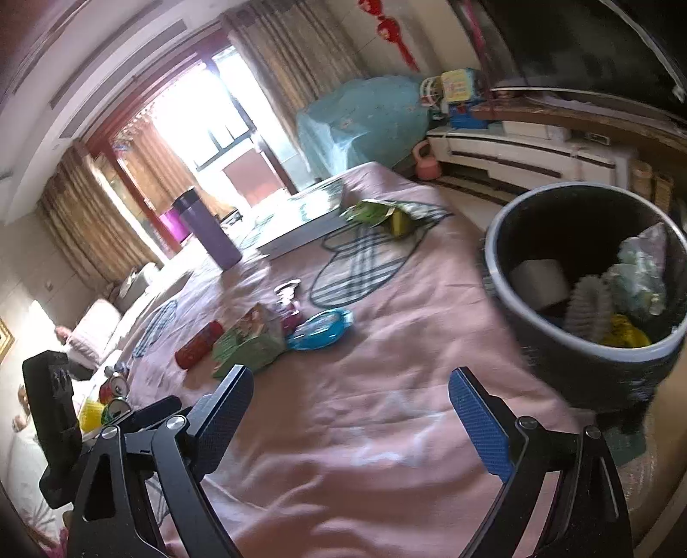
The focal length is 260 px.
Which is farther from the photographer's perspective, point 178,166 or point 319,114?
point 178,166

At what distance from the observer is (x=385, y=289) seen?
0.824 ft

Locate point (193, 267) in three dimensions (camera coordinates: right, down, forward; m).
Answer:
(-0.933, -0.162, 1.391)

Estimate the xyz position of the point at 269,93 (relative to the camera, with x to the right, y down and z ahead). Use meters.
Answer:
(-0.691, -1.754, 1.740)

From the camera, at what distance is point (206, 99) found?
2.476 m

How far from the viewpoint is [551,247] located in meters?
0.220

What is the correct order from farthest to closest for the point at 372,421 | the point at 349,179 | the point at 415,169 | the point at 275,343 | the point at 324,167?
the point at 324,167 > the point at 415,169 > the point at 349,179 > the point at 275,343 > the point at 372,421

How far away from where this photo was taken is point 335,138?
59.64 inches

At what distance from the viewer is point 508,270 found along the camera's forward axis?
19.4 centimetres

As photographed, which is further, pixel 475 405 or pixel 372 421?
pixel 372 421

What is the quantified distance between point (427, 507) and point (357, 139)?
64.12 inches

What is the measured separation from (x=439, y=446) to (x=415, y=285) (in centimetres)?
14.3

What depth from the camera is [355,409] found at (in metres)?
0.174

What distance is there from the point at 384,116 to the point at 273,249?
1.428 meters

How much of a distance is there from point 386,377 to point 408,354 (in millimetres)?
23

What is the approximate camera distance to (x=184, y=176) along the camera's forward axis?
2.967 meters

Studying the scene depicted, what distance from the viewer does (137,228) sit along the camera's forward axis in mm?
1904

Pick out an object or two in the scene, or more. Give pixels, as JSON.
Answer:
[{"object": "bin", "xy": [588, 296]}]
